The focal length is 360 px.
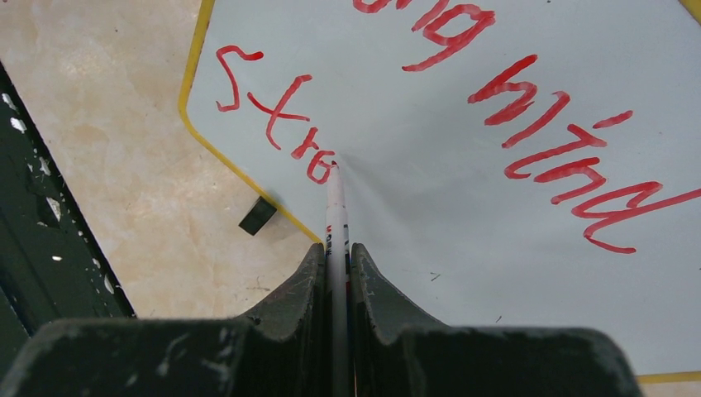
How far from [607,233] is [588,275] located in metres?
0.027

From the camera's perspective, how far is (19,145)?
9.62 inches

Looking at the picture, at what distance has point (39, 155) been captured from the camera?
247 millimetres

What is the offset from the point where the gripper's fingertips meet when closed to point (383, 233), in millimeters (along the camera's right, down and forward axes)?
(24, -1, 64)

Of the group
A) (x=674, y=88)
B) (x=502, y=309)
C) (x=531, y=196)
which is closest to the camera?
(x=674, y=88)

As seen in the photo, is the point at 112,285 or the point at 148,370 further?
the point at 112,285

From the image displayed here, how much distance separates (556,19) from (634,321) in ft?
0.489

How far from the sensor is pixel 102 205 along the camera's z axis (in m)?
0.255

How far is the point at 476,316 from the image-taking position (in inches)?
8.80

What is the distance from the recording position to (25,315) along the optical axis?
0.253 meters

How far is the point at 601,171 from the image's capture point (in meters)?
0.135

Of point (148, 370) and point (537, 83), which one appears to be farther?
point (537, 83)

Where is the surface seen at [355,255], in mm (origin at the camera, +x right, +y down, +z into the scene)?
(2, 18, 120)

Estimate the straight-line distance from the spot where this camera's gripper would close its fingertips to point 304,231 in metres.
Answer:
0.102

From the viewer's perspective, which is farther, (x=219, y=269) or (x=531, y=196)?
(x=219, y=269)

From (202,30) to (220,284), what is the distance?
17.6 cm

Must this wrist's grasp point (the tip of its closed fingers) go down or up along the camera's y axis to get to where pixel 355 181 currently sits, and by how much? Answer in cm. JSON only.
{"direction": "up", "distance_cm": 3.1}

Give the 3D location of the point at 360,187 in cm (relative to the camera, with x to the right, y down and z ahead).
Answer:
(0.6, -0.8, 19.8)

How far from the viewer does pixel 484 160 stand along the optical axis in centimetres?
15.4

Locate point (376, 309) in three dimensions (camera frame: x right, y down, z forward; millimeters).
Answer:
(6, 24, 79)

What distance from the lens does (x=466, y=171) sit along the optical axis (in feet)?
0.530

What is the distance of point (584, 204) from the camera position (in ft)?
0.479

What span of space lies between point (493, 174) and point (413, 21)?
7.2cm

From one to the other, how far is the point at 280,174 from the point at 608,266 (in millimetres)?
177

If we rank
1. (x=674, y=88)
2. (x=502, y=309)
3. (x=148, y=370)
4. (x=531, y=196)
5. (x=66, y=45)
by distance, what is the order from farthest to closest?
(x=66, y=45)
(x=502, y=309)
(x=531, y=196)
(x=674, y=88)
(x=148, y=370)

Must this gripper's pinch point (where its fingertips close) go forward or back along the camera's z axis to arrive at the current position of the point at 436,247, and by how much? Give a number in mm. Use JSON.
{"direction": "forward", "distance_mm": 52}
